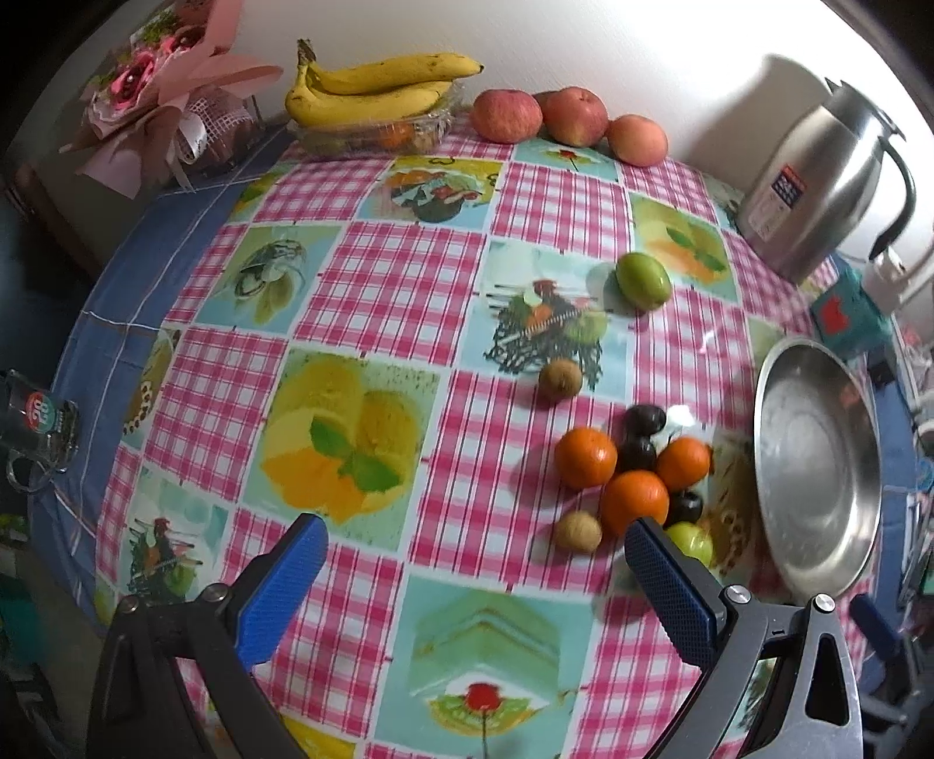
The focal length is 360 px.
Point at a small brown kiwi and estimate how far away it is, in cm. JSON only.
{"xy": [559, 378], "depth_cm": 20.8}
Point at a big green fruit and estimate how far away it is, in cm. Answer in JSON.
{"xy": [643, 280], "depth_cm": 22.4}
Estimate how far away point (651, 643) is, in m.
0.173
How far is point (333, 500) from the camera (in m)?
0.203
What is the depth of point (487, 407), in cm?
22.4
